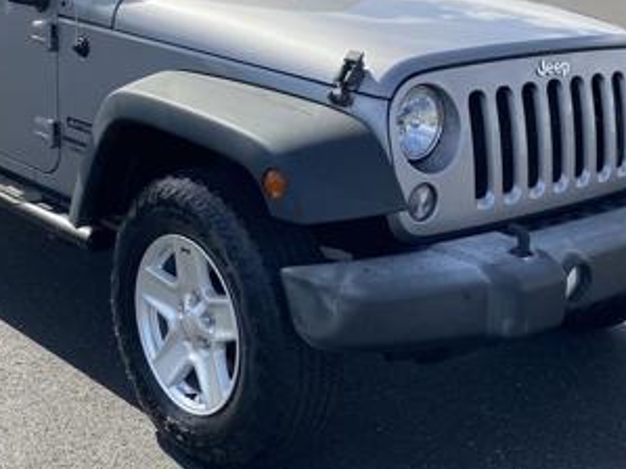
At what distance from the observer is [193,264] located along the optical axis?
349cm

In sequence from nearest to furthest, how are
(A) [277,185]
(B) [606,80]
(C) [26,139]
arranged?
(A) [277,185]
(B) [606,80]
(C) [26,139]

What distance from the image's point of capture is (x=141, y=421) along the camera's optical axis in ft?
12.7

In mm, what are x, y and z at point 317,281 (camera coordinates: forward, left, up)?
(2915, -10, -121)

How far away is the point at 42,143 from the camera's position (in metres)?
4.24

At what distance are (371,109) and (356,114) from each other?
43 mm

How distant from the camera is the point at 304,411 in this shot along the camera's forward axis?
326 centimetres

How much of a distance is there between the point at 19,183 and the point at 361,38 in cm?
180

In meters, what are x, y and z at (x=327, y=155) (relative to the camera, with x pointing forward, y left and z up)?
(2.96, -0.04, 0.21)

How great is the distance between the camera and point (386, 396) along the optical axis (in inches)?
164

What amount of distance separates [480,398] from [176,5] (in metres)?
1.79

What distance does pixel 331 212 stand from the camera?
292cm

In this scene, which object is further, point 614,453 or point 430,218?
point 614,453

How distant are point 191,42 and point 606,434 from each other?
76.1 inches

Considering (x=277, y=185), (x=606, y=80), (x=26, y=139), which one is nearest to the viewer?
(x=277, y=185)

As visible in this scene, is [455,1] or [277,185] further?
[455,1]

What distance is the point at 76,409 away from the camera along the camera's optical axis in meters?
3.93

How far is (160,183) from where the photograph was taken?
136 inches

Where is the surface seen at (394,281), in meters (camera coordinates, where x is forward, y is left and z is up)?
(2.91, -0.21, -0.12)

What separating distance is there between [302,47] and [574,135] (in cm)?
94

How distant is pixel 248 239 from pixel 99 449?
983 millimetres

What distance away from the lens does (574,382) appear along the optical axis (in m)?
4.33

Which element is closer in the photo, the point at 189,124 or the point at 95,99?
the point at 189,124
